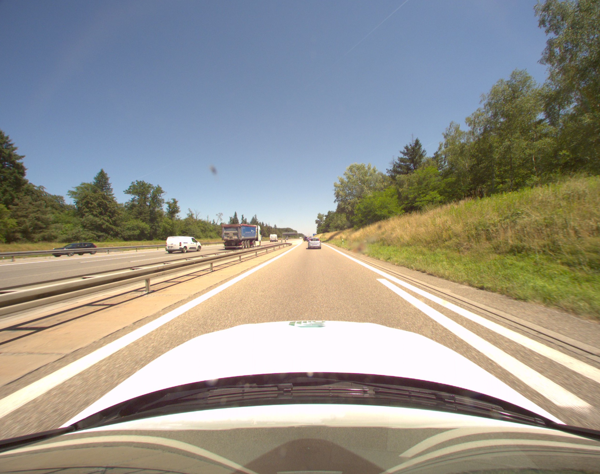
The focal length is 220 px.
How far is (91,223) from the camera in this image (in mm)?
66426

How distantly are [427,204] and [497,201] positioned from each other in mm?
18732

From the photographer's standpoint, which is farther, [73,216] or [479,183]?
[73,216]

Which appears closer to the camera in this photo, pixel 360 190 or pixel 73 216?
pixel 360 190

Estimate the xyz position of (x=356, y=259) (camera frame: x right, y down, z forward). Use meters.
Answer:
(3.39, 1.53, 14.57)

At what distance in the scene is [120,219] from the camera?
79.9 meters

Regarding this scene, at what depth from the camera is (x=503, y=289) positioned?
5.47m

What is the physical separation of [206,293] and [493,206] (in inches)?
501

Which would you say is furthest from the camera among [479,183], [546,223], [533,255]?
[479,183]

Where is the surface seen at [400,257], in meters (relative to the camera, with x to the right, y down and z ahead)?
(5.11, 1.18, 11.98)

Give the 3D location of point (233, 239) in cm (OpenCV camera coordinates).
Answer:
(-865, 50, 2750)

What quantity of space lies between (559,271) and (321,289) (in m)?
5.78

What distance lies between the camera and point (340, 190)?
5797 cm

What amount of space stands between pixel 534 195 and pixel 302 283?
31.0ft

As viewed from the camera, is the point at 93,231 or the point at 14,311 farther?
the point at 93,231

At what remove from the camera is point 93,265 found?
44.5ft

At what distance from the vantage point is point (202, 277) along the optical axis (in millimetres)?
8606

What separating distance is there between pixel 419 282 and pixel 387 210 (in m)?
27.9

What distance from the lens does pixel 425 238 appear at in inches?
500

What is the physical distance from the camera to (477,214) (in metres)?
10.4

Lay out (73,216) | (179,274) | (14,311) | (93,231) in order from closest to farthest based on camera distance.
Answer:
(14,311) → (179,274) → (93,231) → (73,216)

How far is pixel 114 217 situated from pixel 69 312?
8990cm

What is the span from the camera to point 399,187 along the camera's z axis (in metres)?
35.9
